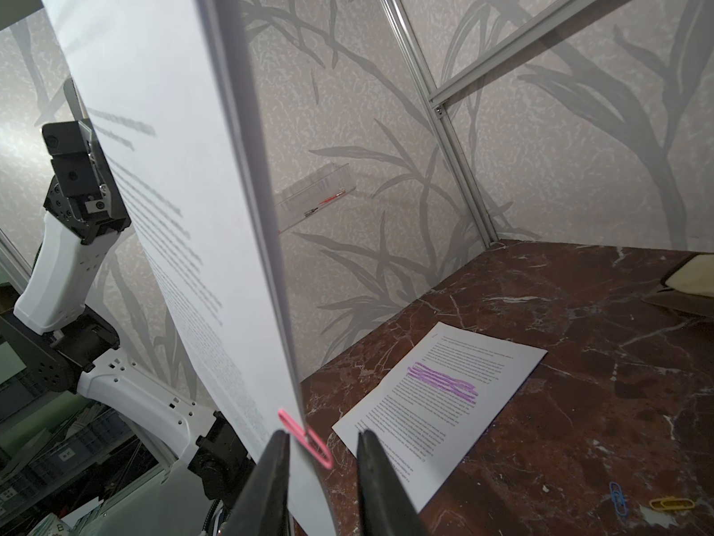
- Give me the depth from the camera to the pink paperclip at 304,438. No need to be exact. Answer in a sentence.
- I'd estimate 4 inches.
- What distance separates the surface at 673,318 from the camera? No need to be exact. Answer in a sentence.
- It's roughly 17 inches from the lens.
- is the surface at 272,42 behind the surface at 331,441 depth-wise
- yep
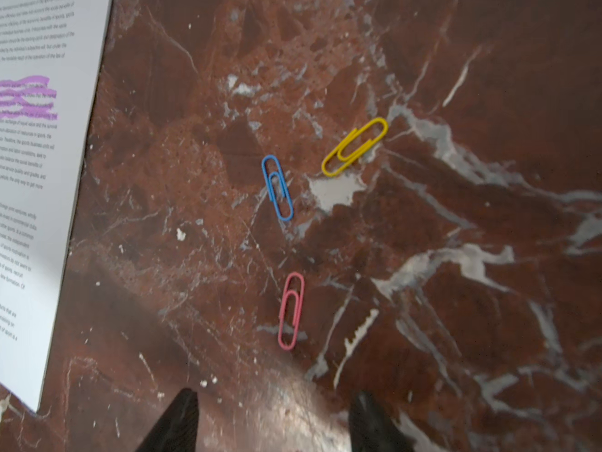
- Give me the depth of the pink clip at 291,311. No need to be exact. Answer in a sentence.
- I'd estimate 5 inches.
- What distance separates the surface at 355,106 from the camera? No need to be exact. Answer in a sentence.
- It's roughly 5 inches from the lens.
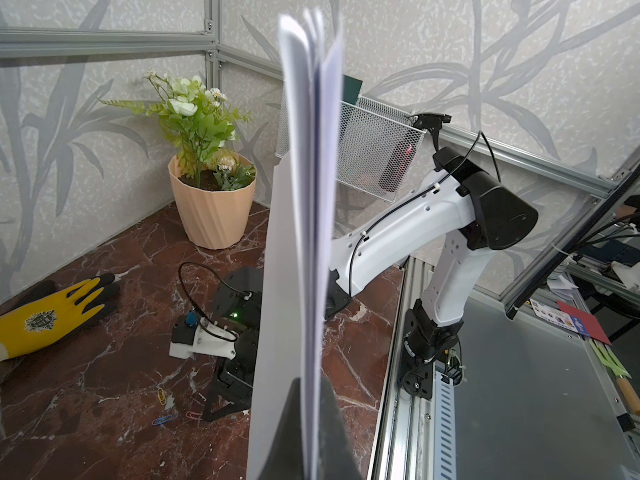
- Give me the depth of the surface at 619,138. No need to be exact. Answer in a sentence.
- I'd estimate 22 inches.
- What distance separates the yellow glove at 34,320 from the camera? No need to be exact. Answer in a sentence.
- It's roughly 18 inches from the lens.
